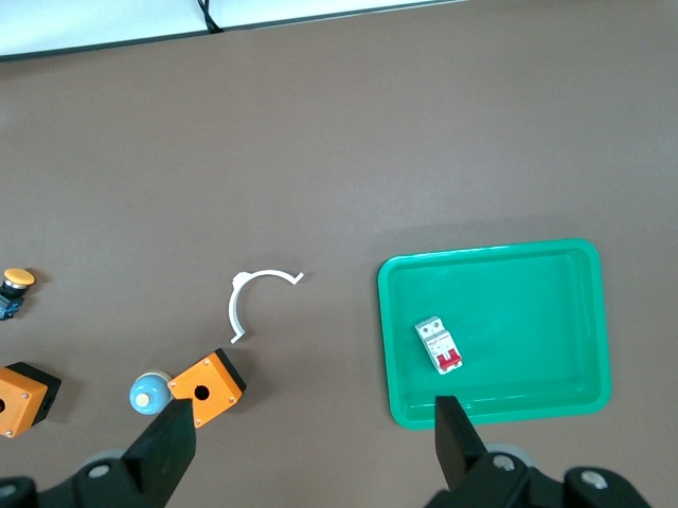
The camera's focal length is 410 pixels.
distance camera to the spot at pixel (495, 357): 63.6 cm
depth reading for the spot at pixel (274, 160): 63.8 cm
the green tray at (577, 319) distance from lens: 63.1 cm
